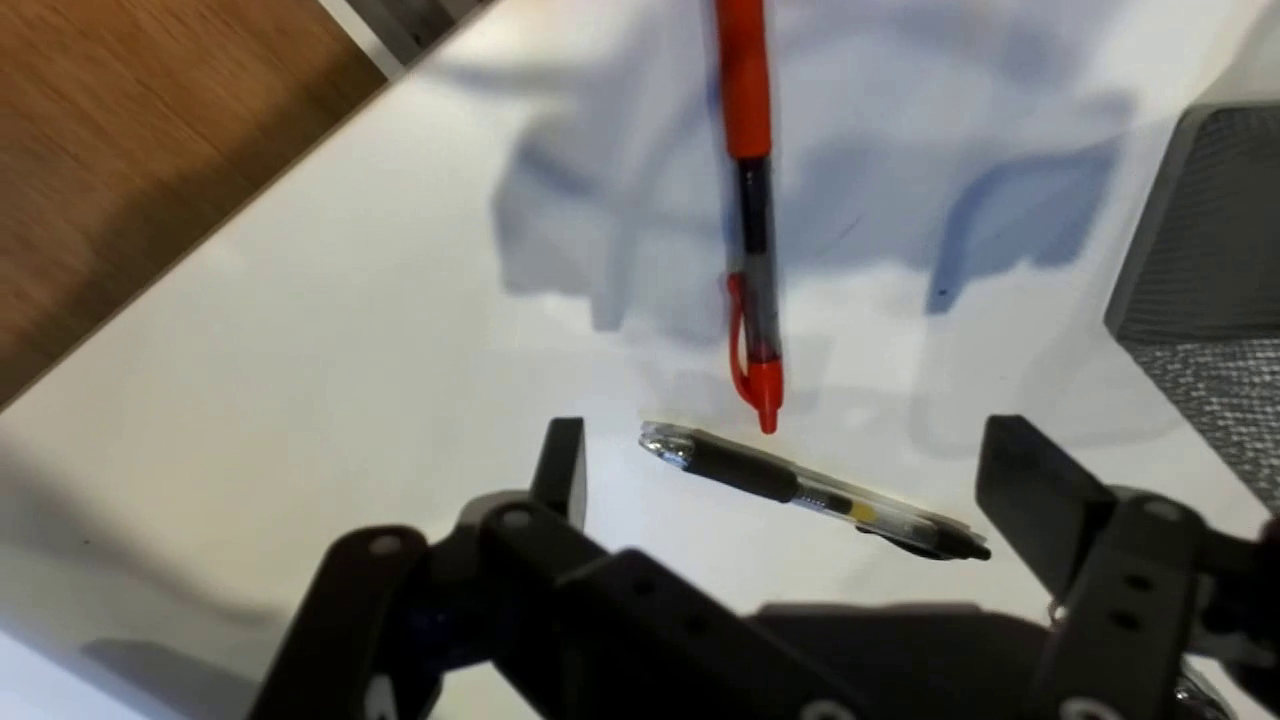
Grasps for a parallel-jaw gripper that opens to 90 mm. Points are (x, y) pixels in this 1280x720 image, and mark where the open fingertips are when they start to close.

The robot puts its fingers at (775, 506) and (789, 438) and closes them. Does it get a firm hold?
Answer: Yes

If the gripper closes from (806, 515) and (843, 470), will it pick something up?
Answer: Yes

